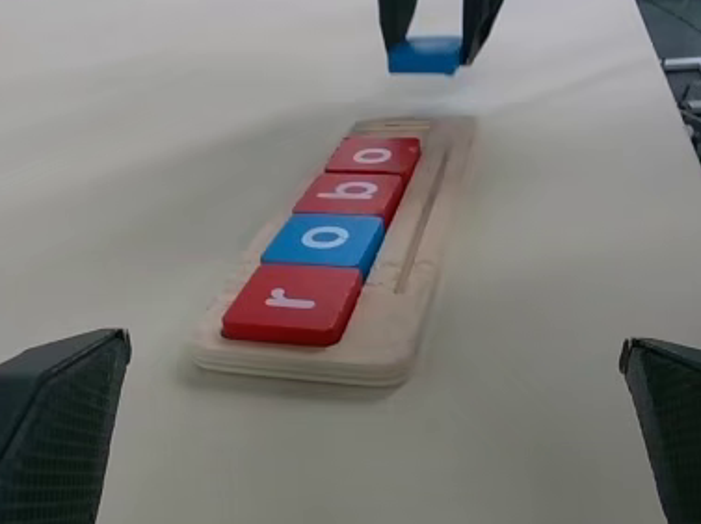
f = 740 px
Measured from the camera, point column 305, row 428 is 158 millimetres away.
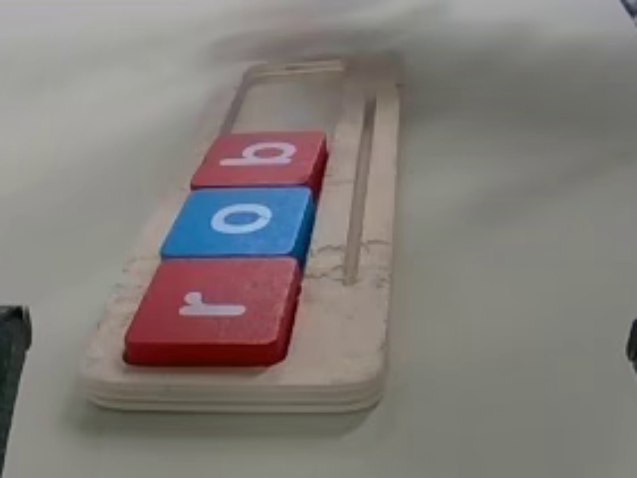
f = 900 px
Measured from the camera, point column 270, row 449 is 150 millimetres away.
